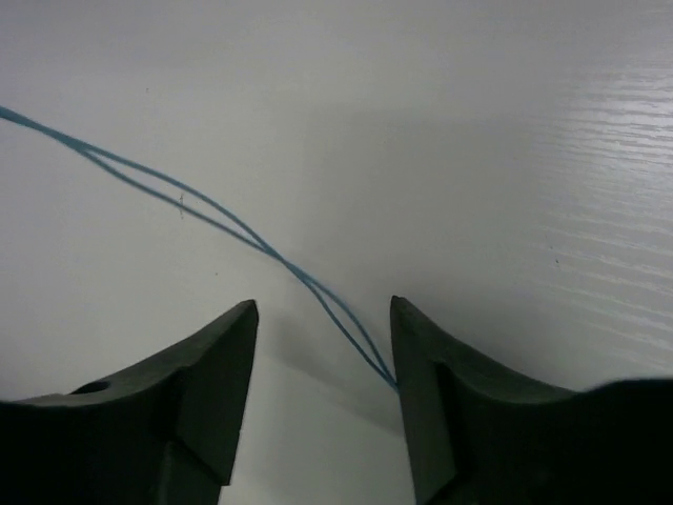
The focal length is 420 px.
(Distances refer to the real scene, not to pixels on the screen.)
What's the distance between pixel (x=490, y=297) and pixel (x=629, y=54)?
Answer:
8.0 cm
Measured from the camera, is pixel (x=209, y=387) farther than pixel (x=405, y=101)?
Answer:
nope
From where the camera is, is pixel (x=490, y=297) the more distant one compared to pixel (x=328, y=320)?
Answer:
nope
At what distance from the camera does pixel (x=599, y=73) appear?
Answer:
12.0 cm
